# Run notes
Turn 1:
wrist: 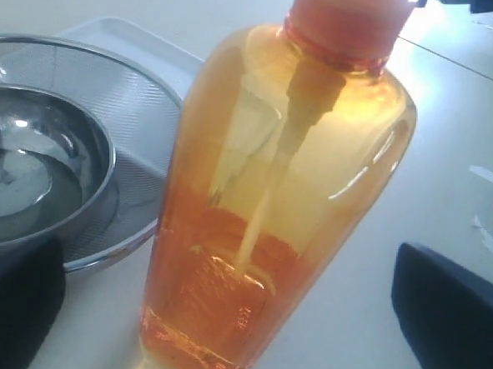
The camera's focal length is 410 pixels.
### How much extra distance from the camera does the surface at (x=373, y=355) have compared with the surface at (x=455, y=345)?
213mm

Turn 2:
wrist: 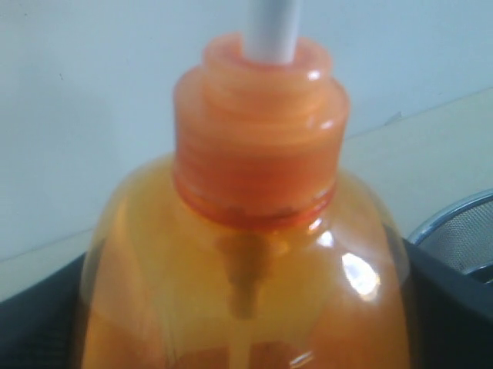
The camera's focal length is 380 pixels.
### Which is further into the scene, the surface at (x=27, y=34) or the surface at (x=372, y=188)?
The surface at (x=372, y=188)

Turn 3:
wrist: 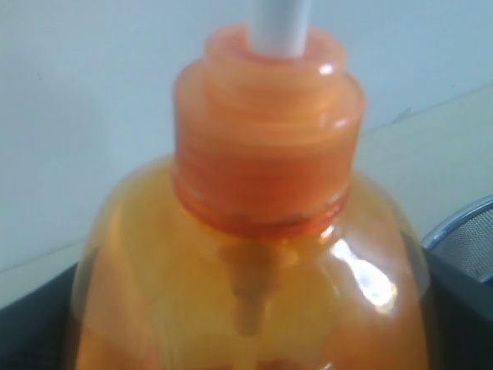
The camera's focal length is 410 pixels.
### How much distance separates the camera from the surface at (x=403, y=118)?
453mm

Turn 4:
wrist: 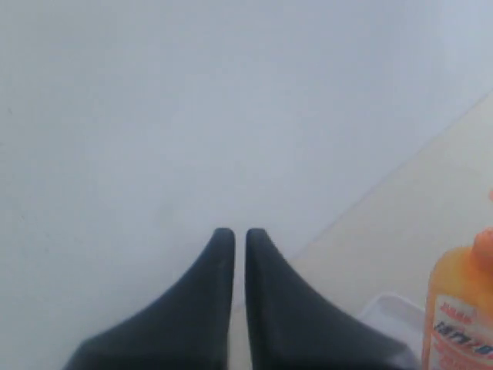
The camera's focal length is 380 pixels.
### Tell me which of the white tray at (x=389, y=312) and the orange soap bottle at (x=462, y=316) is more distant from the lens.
The white tray

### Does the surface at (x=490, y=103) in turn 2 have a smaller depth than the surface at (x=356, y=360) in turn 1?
Nope

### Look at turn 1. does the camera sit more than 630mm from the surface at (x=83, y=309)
Nope

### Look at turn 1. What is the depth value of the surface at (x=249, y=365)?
256mm

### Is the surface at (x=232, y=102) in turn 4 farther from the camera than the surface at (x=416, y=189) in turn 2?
Yep

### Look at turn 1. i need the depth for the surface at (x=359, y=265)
354mm

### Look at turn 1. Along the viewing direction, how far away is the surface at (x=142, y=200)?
320mm

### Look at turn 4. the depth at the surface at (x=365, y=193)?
809mm

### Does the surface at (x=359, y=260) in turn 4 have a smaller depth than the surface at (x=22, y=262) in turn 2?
Nope

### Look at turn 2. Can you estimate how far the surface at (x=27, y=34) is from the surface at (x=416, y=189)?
372mm

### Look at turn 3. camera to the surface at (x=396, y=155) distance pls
414mm

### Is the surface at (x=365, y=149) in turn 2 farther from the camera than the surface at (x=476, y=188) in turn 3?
Yep

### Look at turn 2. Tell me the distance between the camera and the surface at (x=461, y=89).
450mm

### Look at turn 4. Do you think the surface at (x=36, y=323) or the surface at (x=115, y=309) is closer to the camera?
The surface at (x=36, y=323)

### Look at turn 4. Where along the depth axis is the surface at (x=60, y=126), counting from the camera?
368mm

